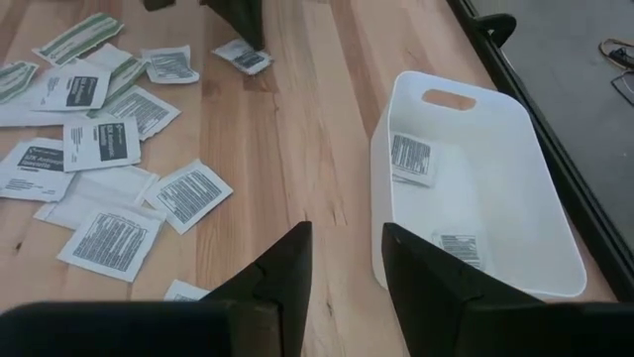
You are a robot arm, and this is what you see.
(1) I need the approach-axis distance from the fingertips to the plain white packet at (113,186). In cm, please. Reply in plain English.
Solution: About 14.8 centimetres, forward only.
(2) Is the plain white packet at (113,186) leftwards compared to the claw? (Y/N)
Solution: Y
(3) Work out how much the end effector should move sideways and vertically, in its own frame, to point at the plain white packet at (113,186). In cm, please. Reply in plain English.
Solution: It's 18.3 centimetres left and 4.4 centimetres down.
